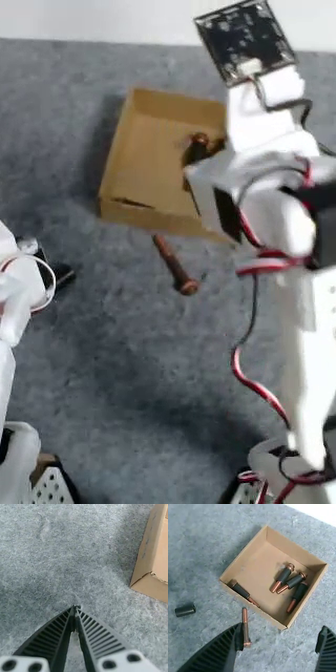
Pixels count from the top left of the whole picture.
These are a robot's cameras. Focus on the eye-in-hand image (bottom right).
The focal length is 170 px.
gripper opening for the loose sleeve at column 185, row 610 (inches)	0.8
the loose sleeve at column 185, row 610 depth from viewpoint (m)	0.333
